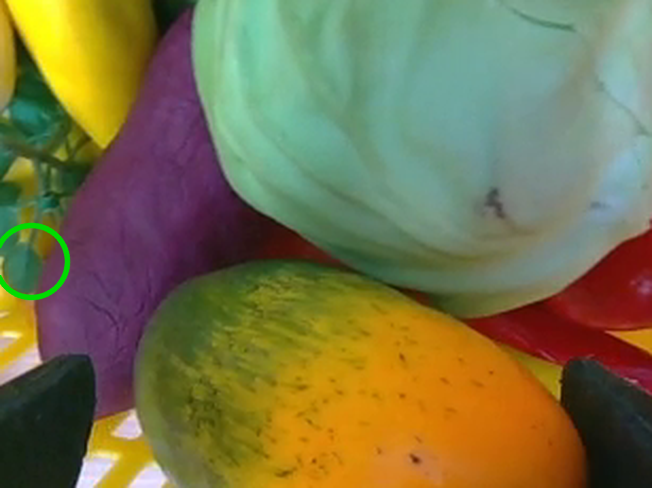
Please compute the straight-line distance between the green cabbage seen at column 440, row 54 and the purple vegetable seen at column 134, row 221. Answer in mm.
approx 99 mm

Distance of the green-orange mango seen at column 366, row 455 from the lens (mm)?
The green-orange mango seen at column 366, row 455 sits about 111 mm away.

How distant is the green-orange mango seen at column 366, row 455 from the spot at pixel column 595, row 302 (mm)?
My estimate is 132 mm.

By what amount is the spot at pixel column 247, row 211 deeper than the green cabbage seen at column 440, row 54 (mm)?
It's 78 mm deeper.

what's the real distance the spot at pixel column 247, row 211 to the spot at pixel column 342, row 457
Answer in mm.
It's about 101 mm.

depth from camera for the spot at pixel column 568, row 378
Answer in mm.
I'd say 142 mm.

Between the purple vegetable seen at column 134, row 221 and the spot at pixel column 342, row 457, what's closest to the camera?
It looks like the spot at pixel column 342, row 457 is nearer.

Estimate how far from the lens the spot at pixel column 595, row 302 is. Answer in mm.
Maybe 224 mm.

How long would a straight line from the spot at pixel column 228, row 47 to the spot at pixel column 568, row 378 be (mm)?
It comes to 83 mm.

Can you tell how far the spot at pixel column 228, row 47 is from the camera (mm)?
It's 147 mm away.

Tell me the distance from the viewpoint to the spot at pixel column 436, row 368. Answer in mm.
120 mm, roughly.

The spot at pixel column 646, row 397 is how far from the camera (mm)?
The depth is 120 mm.

